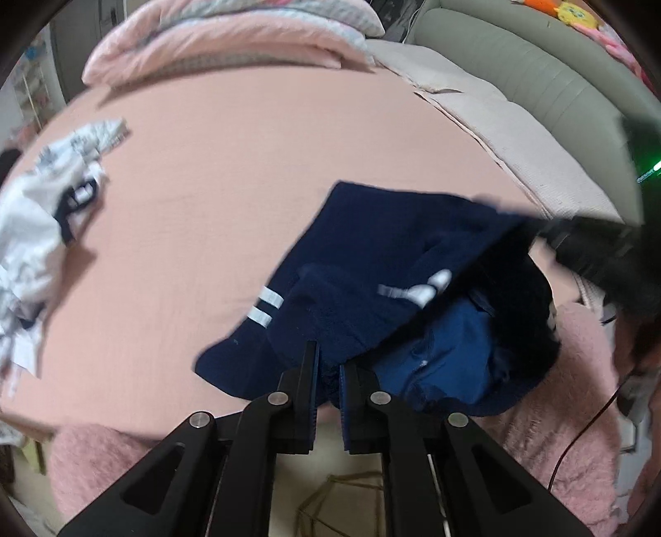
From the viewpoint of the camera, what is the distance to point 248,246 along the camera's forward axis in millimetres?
242

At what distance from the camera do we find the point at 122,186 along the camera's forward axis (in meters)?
0.265

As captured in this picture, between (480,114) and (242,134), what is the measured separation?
0.589 m

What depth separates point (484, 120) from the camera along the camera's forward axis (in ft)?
1.523

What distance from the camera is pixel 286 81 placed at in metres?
0.457

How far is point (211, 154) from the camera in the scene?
0.305 metres

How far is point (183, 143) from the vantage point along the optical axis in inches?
12.43

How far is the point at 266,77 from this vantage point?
18.38 inches

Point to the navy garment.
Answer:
(364, 264)

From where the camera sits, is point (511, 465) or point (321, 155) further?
point (321, 155)

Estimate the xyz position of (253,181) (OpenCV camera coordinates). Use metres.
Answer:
(-0.093, -0.122, 0.285)

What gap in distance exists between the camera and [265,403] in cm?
7.3

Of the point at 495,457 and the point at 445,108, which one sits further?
the point at 445,108

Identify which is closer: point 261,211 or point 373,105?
point 261,211

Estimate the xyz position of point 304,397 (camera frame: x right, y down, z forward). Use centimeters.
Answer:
(-0.9, 4.0, 8.2)

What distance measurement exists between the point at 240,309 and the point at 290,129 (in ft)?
0.983

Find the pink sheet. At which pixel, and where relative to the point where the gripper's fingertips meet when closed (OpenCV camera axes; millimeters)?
(247, 165), offset (-108, -189, 169)

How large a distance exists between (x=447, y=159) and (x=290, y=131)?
26.6cm

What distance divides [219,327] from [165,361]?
61mm
